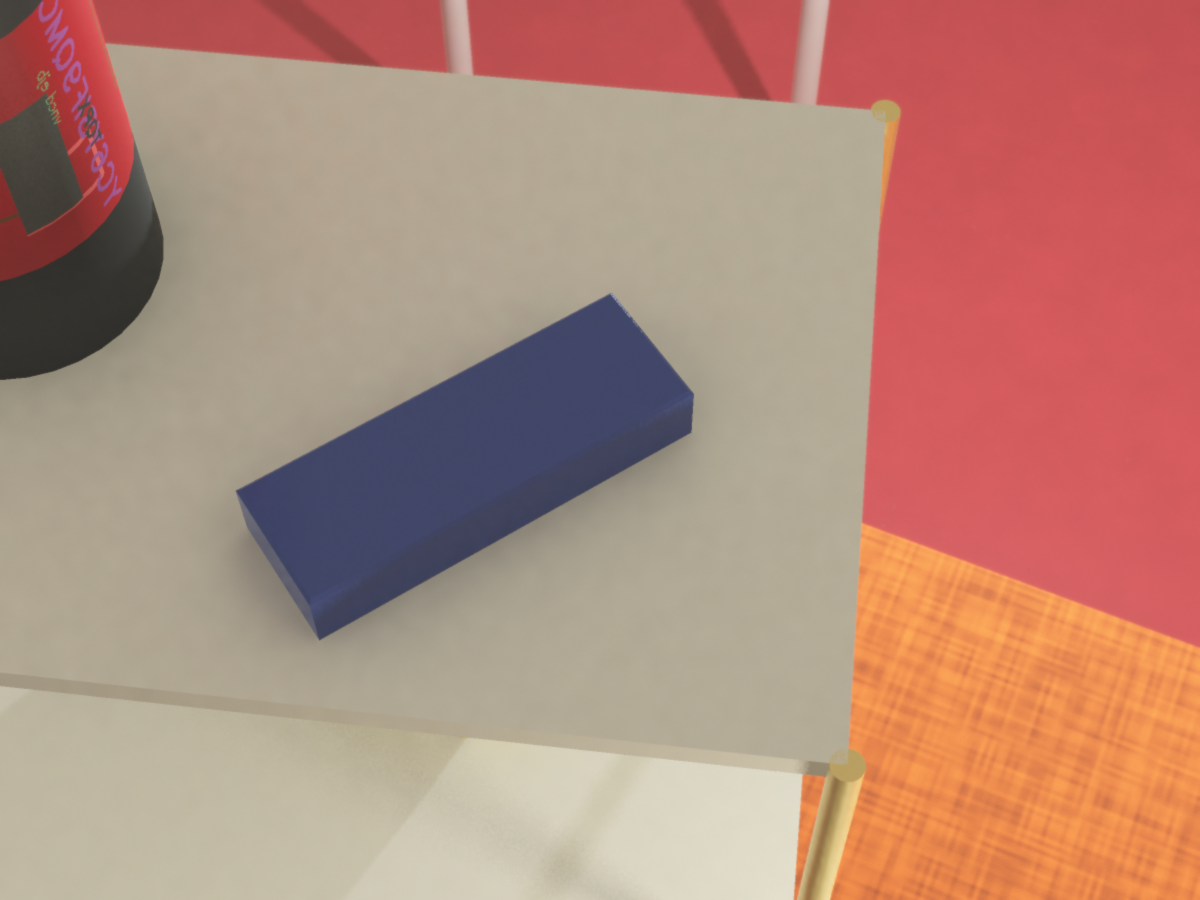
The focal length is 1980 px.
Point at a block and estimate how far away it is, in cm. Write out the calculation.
Pixel: (465, 463)
Endpoints: (273, 567), (659, 352)
Span in pixels = sqrt((659 - 273)^2 + (567 - 352)^2) = 442 px
True span: about 10.7 cm
Depth = focal length * true span / span in pixels = 1980 * 10.7 / 442 = 47.9 cm
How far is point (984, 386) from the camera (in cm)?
212.0
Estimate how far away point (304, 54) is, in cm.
237.8
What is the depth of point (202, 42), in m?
2.390
